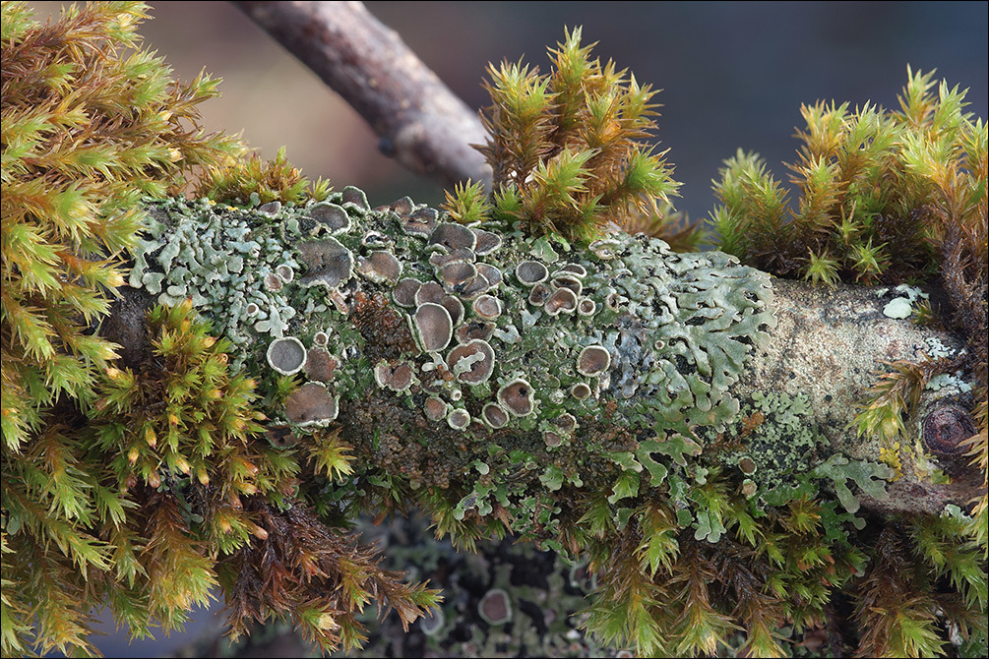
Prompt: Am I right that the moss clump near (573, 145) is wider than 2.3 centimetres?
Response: nope

